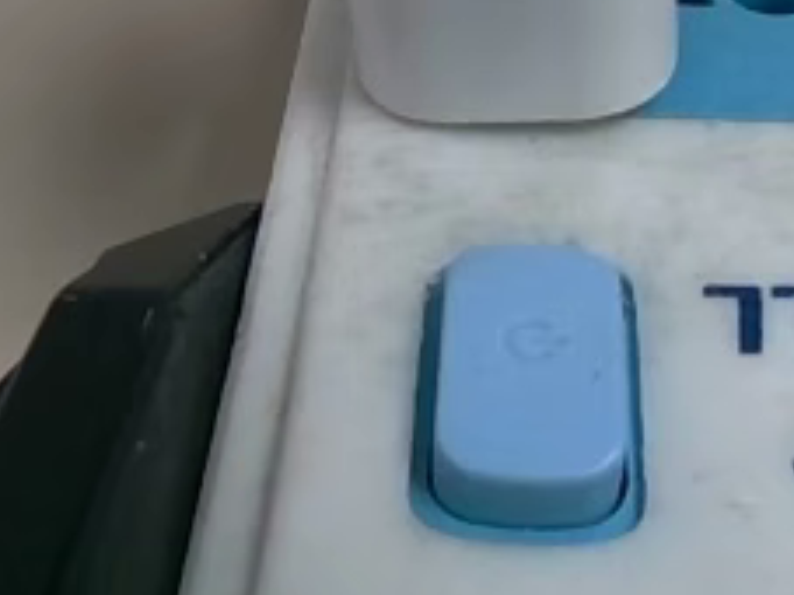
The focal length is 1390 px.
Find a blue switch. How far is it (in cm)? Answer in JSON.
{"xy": [526, 393], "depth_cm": 7.4}
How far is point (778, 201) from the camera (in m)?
0.090
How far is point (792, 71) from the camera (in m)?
0.100
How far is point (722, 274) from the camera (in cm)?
8.6
